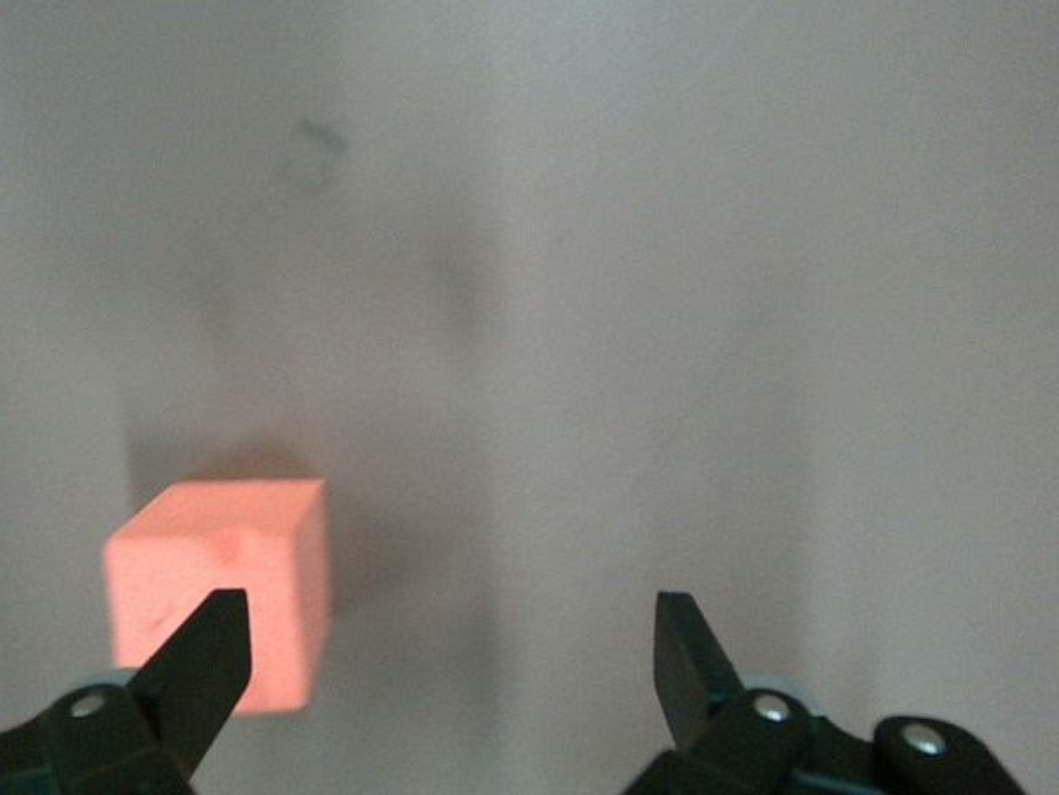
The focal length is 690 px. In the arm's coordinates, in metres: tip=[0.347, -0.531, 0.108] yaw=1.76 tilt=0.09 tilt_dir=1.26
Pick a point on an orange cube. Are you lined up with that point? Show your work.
Orange cube: pixel (251, 536)
Spot straight below the gripper: (447, 492)
Offset right in the picture ≈ -0.061 m
Offset up in the picture ≈ 0.008 m (as if seen from straight overhead; perspective puts the point's pixel below the landing spot)
Picture right, in the arm's axes = (cos(yaw), sin(yaw)) = (cos(1.76), sin(1.76)) = (-0.188, 0.982)
Picture up, in the arm's axes = (-sin(yaw), cos(yaw)) = (-0.982, -0.188)
Move = offset right * picture right + offset up * picture up = -0.061 * (-0.188, 0.982) + 0.008 * (-0.982, -0.188) = (0.004, -0.061) m
Goal = tip + move = (0.347, -0.531) + (0.004, -0.061) = (0.351, -0.592) m
Length of the move = sqrt(0.004^2 + (-0.061)^2) = 0.061 m
Lined up (within 0.02 m)? 0.061 >= 0.02, so no
